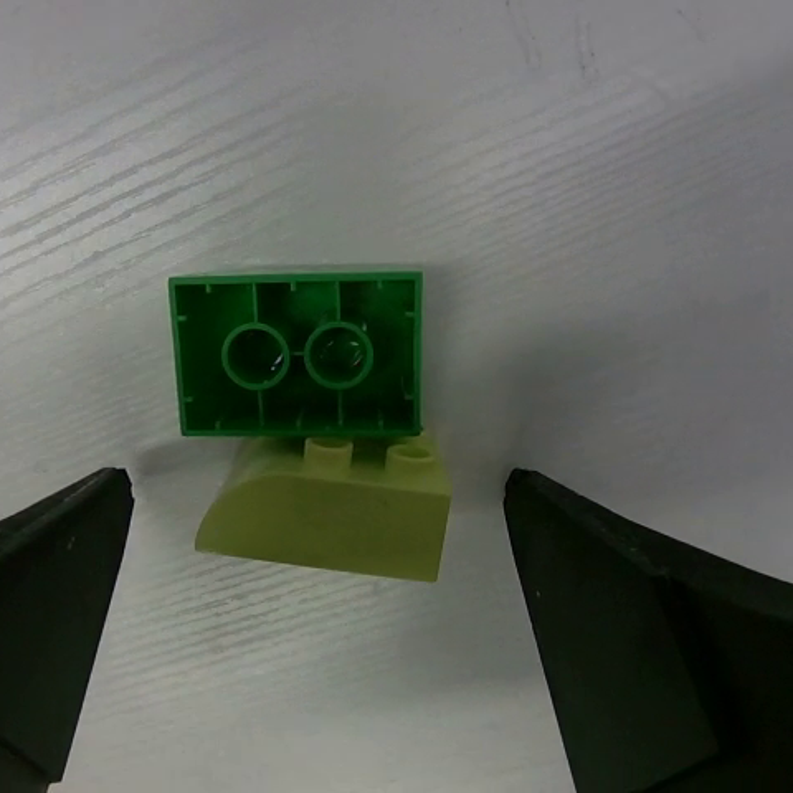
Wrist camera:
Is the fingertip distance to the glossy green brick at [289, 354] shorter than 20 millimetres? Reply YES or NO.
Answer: NO.
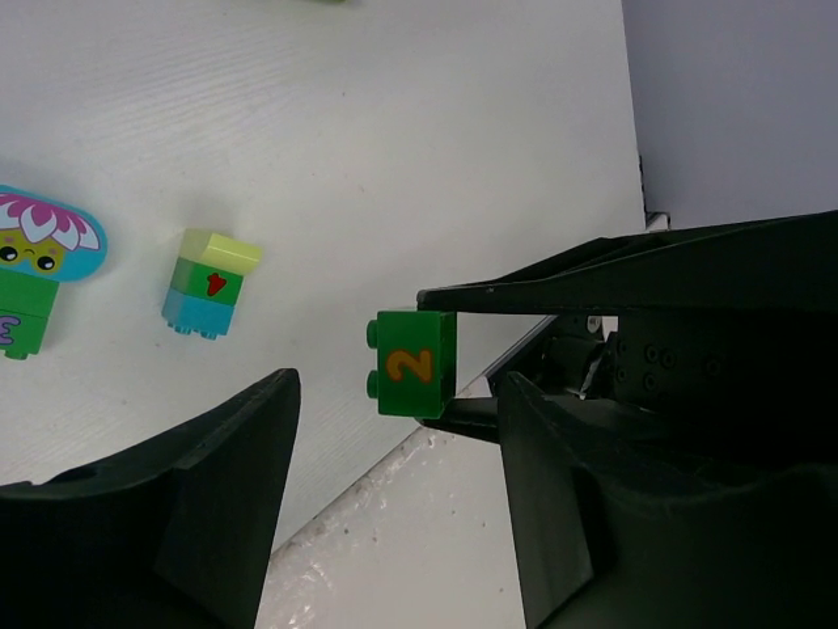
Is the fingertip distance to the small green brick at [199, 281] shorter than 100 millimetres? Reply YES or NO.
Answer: NO.
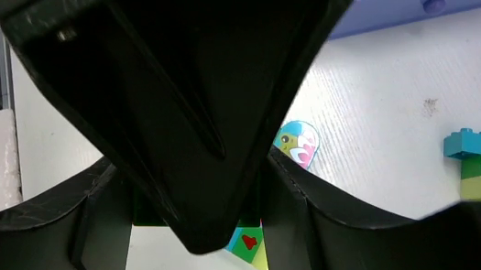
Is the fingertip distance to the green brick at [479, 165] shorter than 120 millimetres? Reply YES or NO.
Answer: NO.
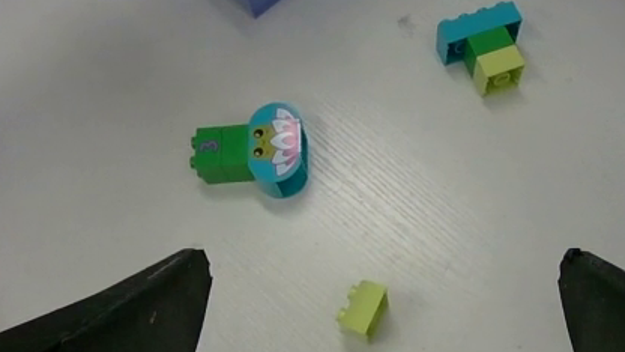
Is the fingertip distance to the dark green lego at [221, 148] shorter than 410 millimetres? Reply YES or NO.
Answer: YES.
